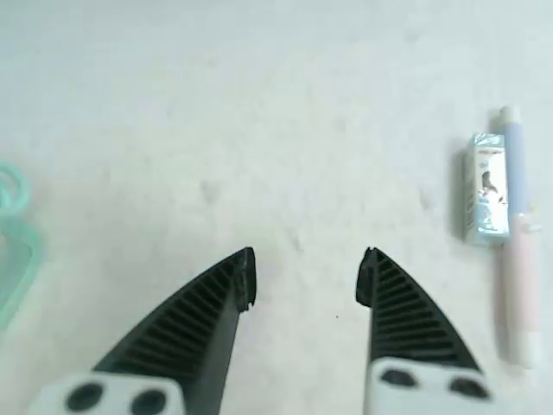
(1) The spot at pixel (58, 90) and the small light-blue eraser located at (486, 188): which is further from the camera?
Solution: spot at pixel (58, 90)
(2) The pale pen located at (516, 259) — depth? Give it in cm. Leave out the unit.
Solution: 18.4
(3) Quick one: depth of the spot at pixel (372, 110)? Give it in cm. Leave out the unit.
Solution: 25.2
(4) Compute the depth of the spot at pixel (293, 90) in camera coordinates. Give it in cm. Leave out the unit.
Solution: 26.4
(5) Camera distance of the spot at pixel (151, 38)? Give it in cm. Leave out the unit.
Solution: 29.7
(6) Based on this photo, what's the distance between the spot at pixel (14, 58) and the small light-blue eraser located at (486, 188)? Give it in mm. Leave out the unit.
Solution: 347
